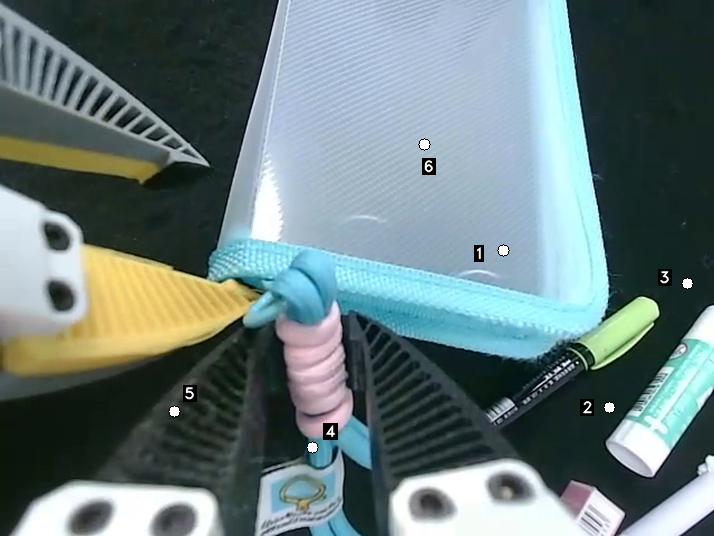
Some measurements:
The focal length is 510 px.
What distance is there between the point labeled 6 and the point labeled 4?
approx. 0.151 meters

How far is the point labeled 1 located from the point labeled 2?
approx. 0.083 meters

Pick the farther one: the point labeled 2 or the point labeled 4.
the point labeled 2

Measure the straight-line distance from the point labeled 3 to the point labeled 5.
approx. 0.250 meters

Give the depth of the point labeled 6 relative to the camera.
approx. 0.237 meters

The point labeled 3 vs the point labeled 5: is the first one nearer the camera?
no

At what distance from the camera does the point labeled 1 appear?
approx. 0.222 meters

